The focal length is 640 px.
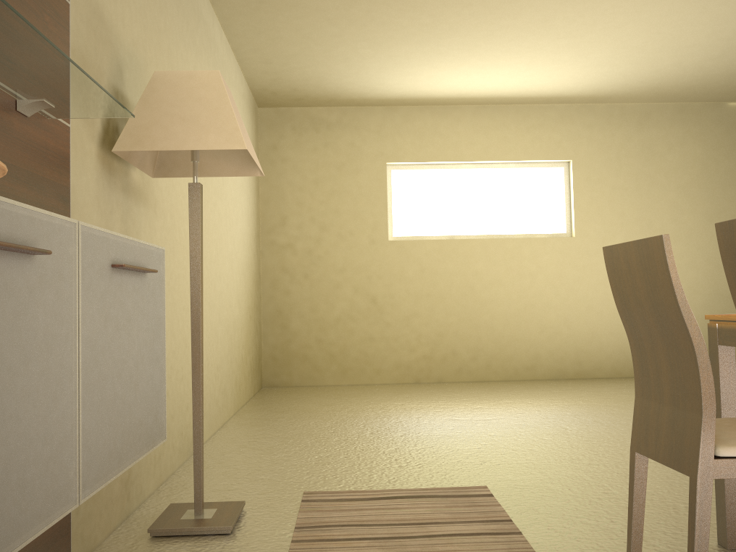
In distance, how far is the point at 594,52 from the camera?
558cm

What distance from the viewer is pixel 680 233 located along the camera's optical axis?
23.0 feet

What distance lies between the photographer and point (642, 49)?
554 centimetres

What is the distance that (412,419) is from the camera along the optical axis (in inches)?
186

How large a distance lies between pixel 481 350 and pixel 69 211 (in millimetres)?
5381

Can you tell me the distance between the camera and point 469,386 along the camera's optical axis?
652 centimetres

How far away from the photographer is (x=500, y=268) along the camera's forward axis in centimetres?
692

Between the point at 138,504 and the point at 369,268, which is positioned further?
the point at 369,268

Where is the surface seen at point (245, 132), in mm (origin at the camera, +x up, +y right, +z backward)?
(597, -510, -2668)

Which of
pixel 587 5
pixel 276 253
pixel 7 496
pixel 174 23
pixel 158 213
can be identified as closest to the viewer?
pixel 7 496

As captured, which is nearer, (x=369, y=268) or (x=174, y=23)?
(x=174, y=23)

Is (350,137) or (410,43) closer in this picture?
(410,43)

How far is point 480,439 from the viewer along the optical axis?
3.99m

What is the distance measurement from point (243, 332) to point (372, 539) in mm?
3491

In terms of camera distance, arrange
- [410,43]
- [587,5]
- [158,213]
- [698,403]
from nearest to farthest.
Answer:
[698,403]
[158,213]
[587,5]
[410,43]

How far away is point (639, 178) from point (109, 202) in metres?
6.05

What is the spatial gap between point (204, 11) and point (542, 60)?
9.88 ft

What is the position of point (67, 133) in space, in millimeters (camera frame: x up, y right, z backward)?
(454, -958, -2051)

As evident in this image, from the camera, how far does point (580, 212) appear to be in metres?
6.97

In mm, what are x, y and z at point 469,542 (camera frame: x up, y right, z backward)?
(-943, 360, -2274)

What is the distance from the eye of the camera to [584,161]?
7.00 meters

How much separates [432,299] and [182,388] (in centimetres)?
377

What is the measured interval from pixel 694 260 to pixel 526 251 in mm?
1847
